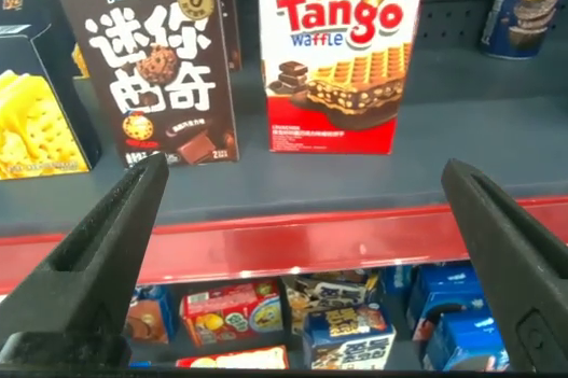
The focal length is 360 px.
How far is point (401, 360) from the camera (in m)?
0.567
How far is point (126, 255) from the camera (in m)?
0.093
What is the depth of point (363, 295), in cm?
50.8
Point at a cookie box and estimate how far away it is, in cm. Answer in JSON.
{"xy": [153, 78], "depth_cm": 22.9}
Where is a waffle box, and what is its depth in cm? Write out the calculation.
Position in the image: (336, 65)
Edge pixels: (262, 72), (407, 72)
Size in the image = 407 - 262 = 145 px
Actual size: about 10.0 cm
Depth = focal length * actual size / size in the image = 360 * 10.0 / 145 = 24.8 cm
